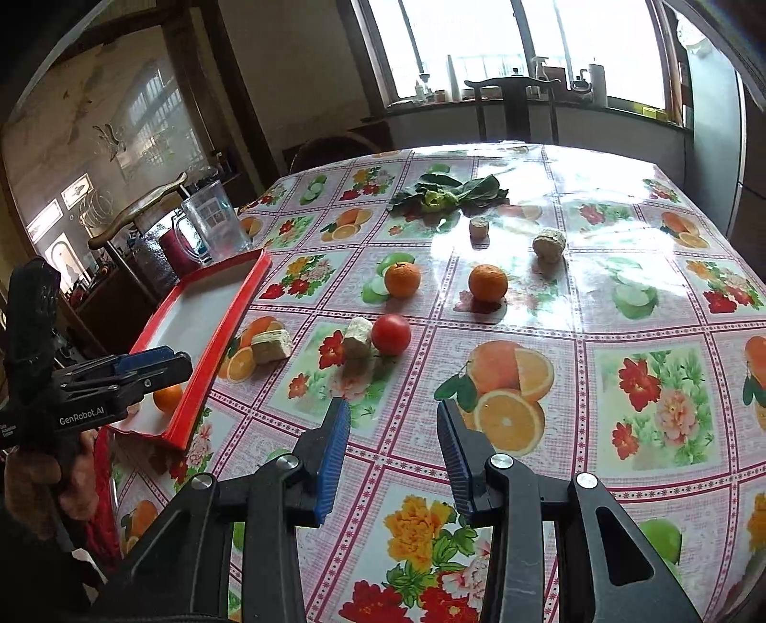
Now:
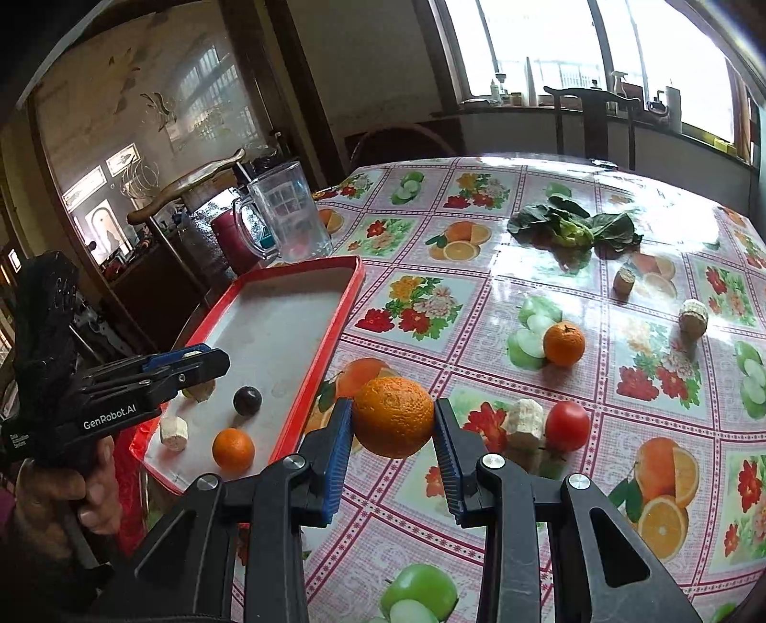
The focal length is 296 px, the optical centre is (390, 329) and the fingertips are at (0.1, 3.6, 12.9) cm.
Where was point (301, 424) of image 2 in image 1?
[213, 366]
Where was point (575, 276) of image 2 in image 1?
[436, 232]
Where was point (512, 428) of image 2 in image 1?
[344, 339]
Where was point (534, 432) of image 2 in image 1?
[356, 337]
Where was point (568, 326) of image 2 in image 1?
[402, 263]
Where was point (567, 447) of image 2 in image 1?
[392, 351]
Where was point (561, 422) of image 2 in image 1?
[381, 331]
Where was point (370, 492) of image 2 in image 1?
[253, 403]
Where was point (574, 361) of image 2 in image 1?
[411, 290]
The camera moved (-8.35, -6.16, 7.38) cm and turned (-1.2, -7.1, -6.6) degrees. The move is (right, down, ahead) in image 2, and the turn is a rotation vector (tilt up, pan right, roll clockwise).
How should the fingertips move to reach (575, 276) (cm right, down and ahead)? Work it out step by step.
Match in image 1: (436, 232)
Lens distortion: too large to triangulate
Depth ≈ 26.6 cm
Right of the camera ≈ 19.6 cm
Down from the camera ≈ -5.7 cm
Offset = (right, down, depth) − fingertips = (19.6, -5.7, 26.6) − (0.1, 3.6, 12.9) = (19.5, -9.3, 13.7) cm
Between the fingers? no
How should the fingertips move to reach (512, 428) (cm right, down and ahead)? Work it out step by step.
Match in image 1: (344, 339)
Lens distortion: too large to triangulate
Depth ≈ 16.4 cm
Right of the camera ≈ 7.5 cm
Down from the camera ≈ 6.1 cm
Offset = (right, down, depth) − fingertips = (7.5, 6.1, 16.4) − (0.1, 3.6, 12.9) = (7.4, 2.5, 3.5) cm
Between the fingers? no
